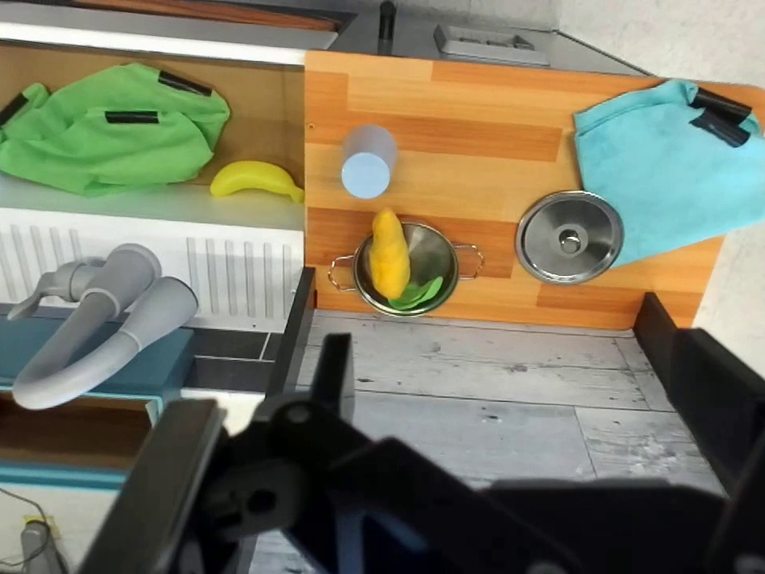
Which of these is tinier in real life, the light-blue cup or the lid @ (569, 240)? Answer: the light-blue cup
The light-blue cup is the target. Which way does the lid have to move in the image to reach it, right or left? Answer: left
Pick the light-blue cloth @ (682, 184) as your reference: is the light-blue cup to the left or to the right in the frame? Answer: left
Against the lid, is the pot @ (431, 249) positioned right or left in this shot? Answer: left
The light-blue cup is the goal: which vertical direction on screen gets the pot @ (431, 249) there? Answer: up
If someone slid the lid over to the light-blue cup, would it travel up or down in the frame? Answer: up
